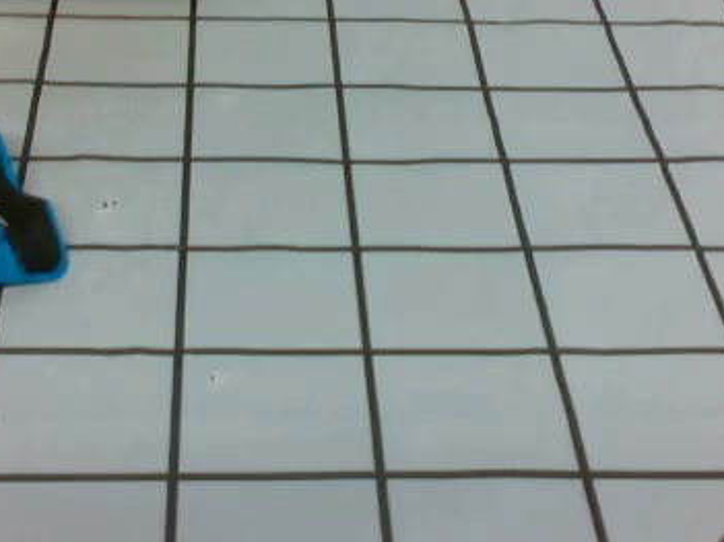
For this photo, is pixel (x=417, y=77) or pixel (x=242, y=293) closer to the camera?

pixel (x=242, y=293)

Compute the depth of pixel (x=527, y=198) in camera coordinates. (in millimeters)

372

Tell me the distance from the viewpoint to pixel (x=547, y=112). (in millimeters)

406

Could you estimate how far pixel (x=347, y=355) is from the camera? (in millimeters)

320

